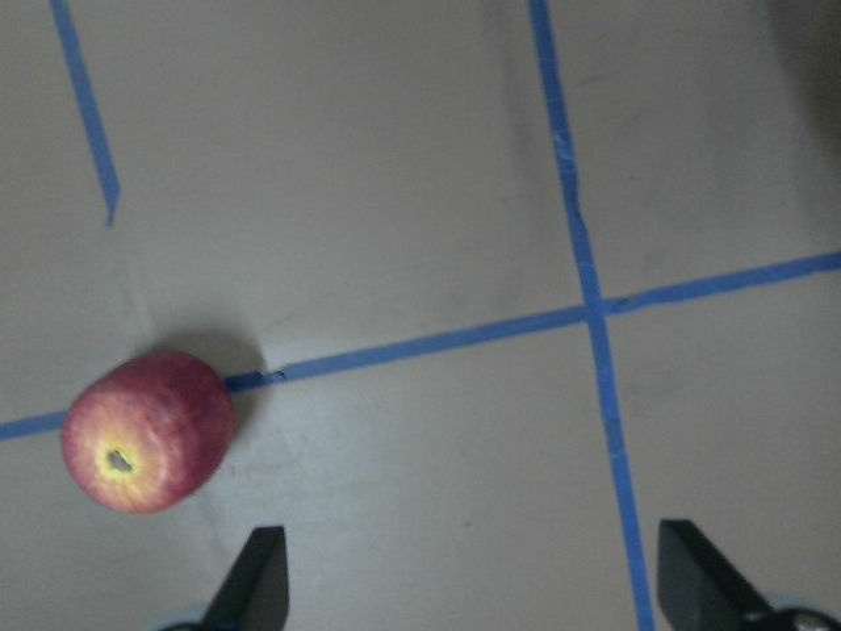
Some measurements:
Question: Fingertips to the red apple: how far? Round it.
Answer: 7 inches.

